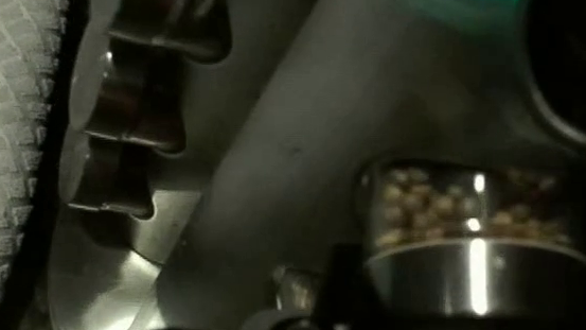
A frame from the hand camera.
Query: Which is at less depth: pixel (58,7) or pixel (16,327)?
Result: Pixel (16,327)
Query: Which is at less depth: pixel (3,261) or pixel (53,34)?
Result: Pixel (3,261)
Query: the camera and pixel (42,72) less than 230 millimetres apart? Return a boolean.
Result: False
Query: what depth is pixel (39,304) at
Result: 353 millimetres
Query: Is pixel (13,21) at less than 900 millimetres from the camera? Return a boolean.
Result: True
